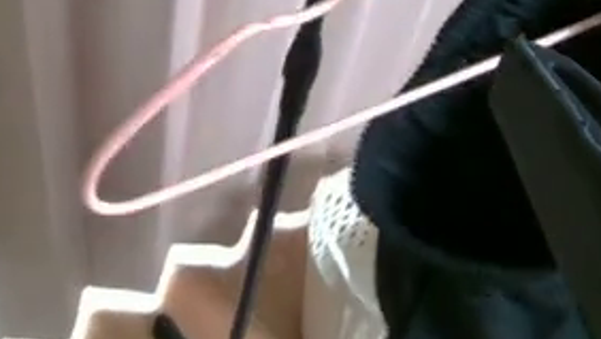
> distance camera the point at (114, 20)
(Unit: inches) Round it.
about 33 inches
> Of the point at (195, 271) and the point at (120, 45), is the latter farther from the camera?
no
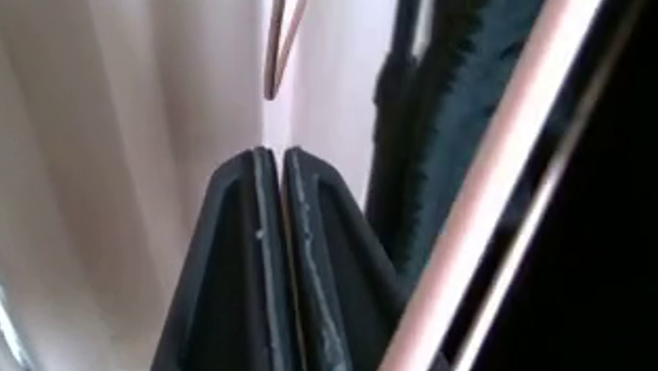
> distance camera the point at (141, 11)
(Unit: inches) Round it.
about 29 inches
